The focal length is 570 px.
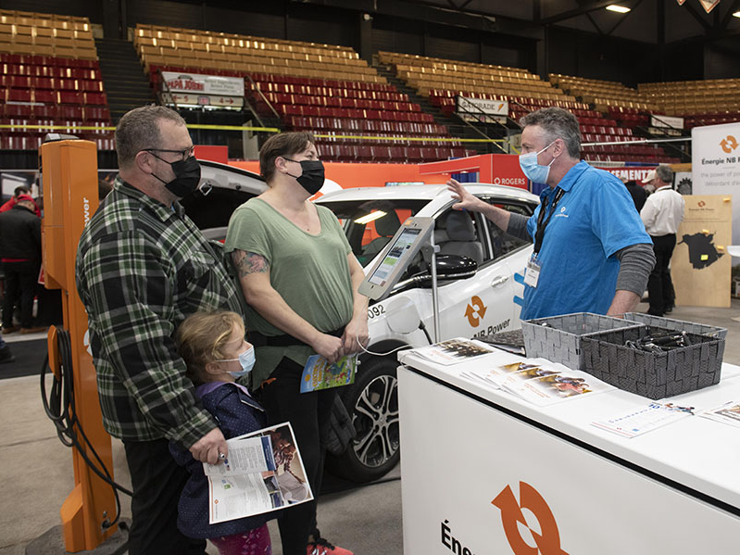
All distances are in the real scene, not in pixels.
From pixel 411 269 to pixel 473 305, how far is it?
0.46 m

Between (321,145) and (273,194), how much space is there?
9.59m

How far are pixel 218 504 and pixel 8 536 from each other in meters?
1.80

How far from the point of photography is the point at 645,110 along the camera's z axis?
20.8 metres

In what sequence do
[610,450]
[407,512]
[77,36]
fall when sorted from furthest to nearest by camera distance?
[77,36], [407,512], [610,450]

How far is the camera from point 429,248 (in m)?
2.65

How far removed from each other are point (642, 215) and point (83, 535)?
6769mm

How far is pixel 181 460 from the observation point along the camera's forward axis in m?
1.57

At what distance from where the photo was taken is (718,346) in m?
1.41

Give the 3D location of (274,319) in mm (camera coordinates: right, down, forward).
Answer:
(-326, 142, 1948)

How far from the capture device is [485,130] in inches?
604

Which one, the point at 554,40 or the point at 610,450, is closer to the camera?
the point at 610,450

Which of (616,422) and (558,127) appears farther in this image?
(558,127)

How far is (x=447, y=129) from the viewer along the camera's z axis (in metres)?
15.0

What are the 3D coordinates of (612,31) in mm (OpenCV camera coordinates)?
(9412, -9557, 22164)

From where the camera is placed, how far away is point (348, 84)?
15.1 meters

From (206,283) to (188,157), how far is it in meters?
0.39

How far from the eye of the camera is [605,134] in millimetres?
17162

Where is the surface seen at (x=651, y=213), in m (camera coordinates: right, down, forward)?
(3.43, -0.78, 6.96)

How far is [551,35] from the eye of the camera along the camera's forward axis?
21819 mm

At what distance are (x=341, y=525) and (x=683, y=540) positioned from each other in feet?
5.94

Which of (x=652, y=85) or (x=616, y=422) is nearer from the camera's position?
(x=616, y=422)

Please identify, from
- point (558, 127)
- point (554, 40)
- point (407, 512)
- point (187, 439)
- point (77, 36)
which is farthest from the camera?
point (554, 40)
